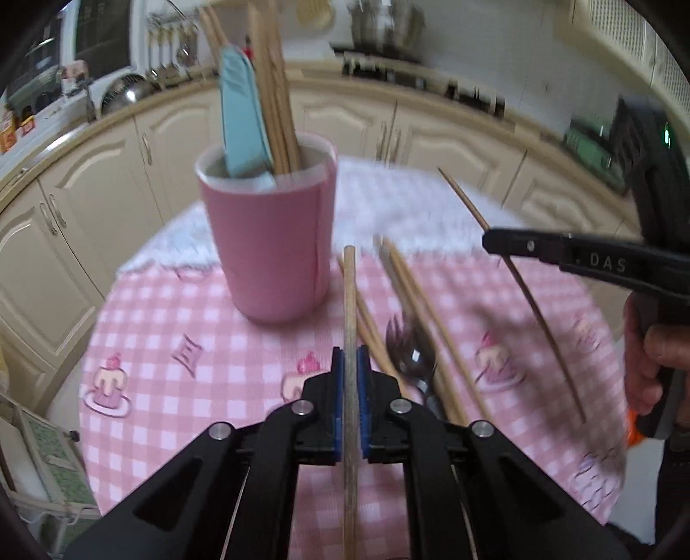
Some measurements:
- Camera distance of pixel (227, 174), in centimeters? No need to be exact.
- Maybe 14 cm.
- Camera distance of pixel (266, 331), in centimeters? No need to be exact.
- Maybe 18 cm.
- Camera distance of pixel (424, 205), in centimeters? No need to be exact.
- Maybe 31 cm.
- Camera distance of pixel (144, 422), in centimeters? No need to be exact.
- Maybe 12 cm.
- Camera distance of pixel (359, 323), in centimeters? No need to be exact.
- Maybe 19 cm.
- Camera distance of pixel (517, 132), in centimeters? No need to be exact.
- Maybe 54 cm.
